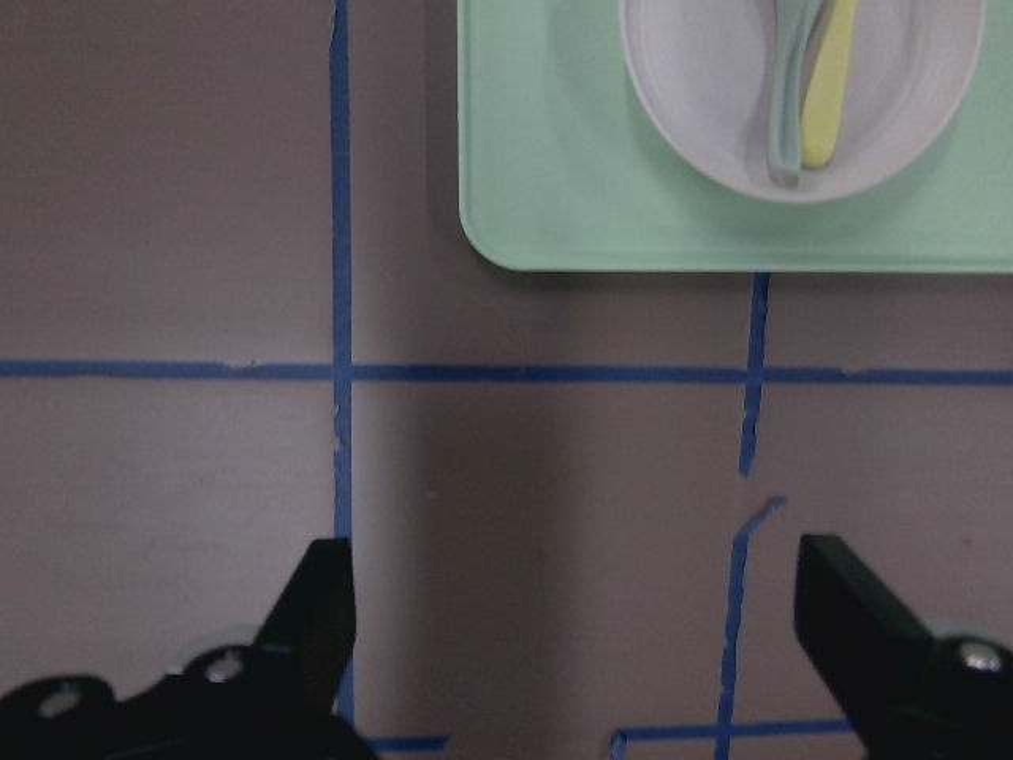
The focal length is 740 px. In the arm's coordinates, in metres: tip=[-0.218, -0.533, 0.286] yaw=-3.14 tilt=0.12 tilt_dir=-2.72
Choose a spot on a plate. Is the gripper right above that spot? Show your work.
Plate: at (698, 56)
Where the gripper would land: (499, 373)
Offset right in the picture ≈ 0.110 m
Offset up in the picture ≈ 0.171 m
Picture right, in the arm's axes = (cos(yaw), sin(yaw)) = (cos(-3.14), sin(-3.14)) = (-1.000, -0.002)
Picture up, in the arm's axes = (-sin(yaw), cos(yaw)) = (0.002, -1.000)
Move = offset right × picture right + offset up × picture up = 0.110 × (-1.000, -0.002) + 0.171 × (0.002, -1.000) = (-0.110, -0.171) m
Target = tip + move = (-0.218, -0.533) + (-0.110, -0.171) = (-0.328, -0.704) m
Length of the move = √((-0.110)² + (-0.171)²) = 0.203 m
Lined up (within 0.02 m)? 0.203 ≥ 0.02, so no
